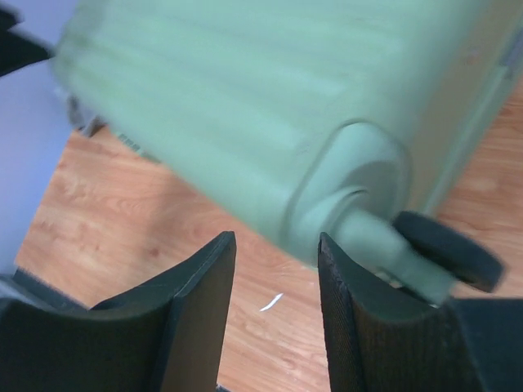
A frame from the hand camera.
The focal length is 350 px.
fingertip-to-black-and-green wheel lateral offset:
2.8 inches right
the black-and-green wheel observed depth:
5.7 inches
